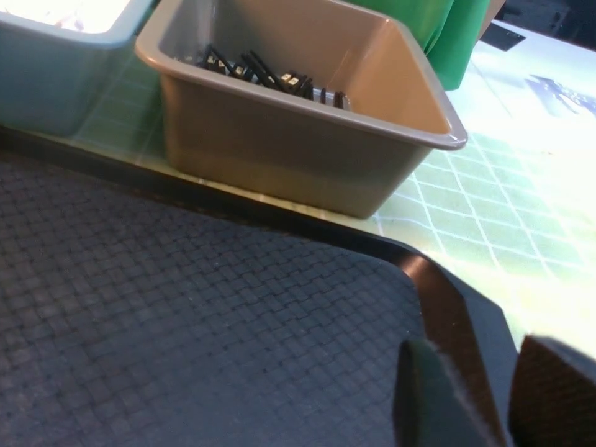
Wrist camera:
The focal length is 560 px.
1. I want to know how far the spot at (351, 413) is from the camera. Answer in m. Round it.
~0.29 m.
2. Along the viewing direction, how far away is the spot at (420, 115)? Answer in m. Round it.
~0.46 m.
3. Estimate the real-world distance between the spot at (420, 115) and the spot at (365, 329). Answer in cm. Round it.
~20 cm.
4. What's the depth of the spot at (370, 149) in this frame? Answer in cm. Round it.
~39 cm.
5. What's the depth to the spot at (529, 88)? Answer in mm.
~915 mm.
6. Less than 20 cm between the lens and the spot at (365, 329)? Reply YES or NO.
NO.
